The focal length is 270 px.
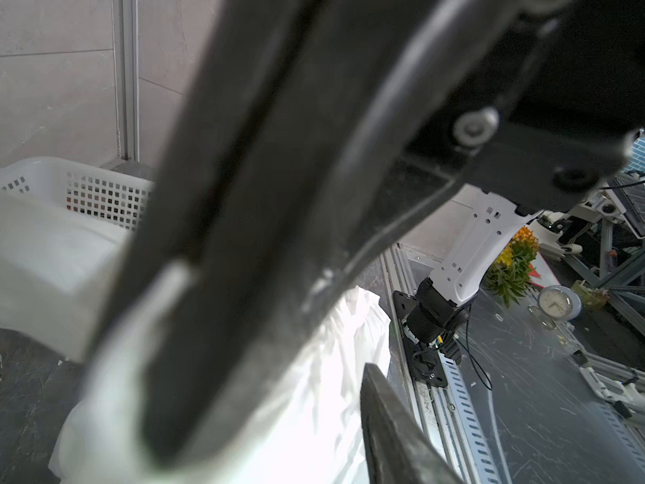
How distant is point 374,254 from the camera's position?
62mm

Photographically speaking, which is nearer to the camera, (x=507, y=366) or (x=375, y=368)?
(x=375, y=368)

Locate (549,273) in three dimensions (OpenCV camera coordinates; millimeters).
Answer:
(861, 111, 1106)

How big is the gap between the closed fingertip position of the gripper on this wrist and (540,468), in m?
0.59

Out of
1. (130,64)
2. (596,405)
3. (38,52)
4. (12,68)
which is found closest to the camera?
(12,68)

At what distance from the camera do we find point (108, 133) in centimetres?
63.0

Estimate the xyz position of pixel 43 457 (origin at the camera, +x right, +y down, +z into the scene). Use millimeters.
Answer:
(-278, 201, 257)

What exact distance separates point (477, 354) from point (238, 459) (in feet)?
1.94

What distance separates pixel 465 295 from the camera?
46.5 centimetres

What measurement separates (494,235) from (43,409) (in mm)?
583

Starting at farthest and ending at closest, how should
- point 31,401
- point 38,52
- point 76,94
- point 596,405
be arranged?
point 596,405 > point 76,94 > point 38,52 > point 31,401

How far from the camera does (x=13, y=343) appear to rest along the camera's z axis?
0.31 meters

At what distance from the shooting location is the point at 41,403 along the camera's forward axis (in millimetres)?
283

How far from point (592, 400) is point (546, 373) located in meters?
0.10

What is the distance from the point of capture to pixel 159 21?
0.55 meters

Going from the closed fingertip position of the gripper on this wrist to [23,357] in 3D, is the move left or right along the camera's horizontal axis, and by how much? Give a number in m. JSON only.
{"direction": "left", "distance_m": 0.352}

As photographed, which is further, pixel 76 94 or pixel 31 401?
pixel 76 94

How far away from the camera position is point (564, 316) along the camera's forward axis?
0.83 metres

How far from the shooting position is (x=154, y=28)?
55.9cm

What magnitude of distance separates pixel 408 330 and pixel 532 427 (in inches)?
9.90

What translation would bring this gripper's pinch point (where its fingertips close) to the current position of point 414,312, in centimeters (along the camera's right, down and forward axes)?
(18.7, 8.2, 46.0)

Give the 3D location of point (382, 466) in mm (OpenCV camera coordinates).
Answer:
(15, 53, 71)

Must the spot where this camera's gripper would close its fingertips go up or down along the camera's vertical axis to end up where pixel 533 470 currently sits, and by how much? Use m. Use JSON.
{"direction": "down", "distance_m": 0.287}

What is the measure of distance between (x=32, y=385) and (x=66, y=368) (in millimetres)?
30

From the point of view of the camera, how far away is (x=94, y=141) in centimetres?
59.4

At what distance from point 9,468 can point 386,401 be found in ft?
1.28

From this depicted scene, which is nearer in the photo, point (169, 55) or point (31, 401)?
point (31, 401)
